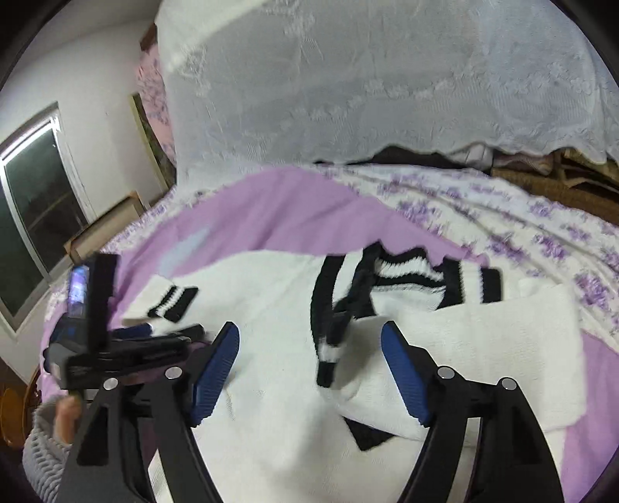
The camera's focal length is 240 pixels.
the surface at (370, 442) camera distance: 5.3 inches
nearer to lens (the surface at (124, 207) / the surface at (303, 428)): The surface at (303, 428)
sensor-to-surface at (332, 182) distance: 19.4 inches
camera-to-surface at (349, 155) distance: 24.1 inches
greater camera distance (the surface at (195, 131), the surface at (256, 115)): The surface at (195, 131)
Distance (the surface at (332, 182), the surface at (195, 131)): 27.1 inches
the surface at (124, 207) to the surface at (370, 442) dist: 69.6 inches
